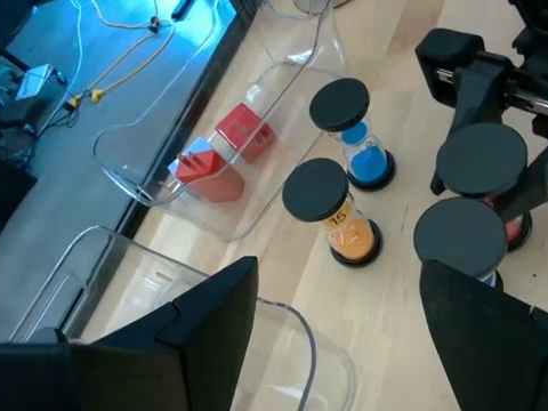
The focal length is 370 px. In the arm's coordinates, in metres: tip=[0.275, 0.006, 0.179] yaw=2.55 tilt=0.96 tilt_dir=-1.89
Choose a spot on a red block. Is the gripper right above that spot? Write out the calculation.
Red block: at (240, 123)
Going straight down, the gripper lands at: (419, 370)
Offset right in the image ≈ -0.151 m
Offset up in the image ≈ 0.266 m
Image right, in the arm's axes = (cos(yaw), sin(yaw)) = (cos(2.55), sin(2.55)) = (-0.830, 0.558)
Image up, in the arm's axes = (-sin(yaw), cos(yaw)) = (-0.558, -0.830)
Move = offset right × image right + offset up × image up = -0.151 × (-0.830, 0.558) + 0.266 × (-0.558, -0.830) = (-0.023, -0.305) m
Goal = tip + move = (0.275, 0.006) + (-0.023, -0.305) = (0.252, -0.299) m
Length of the move = √((-0.023)² + (-0.305)²) = 0.306 m
Lined up (within 0.02 m)? 0.306 ≥ 0.02, so no
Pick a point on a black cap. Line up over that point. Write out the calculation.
Black cap: at (341, 101)
Going straight down, the gripper lands at: (419, 370)
Offset right in the image ≈ -0.015 m
Offset up in the image ≈ 0.173 m
Image right, in the arm's axes = (cos(yaw), sin(yaw)) = (cos(2.55), sin(2.55)) = (-0.830, 0.558)
Image up, in the arm's axes = (-sin(yaw), cos(yaw)) = (-0.558, -0.830)
Move = offset right × image right + offset up × image up = -0.015 × (-0.830, 0.558) + 0.173 × (-0.558, -0.830) = (-0.084, -0.152) m
Goal = tip + move = (0.275, 0.006) + (-0.084, -0.152) = (0.191, -0.146) m
Length of the move = √((-0.084)² + (-0.152)²) = 0.174 m
Lined up before moving (within 0.02 m)? 0.174 ≥ 0.02, so no
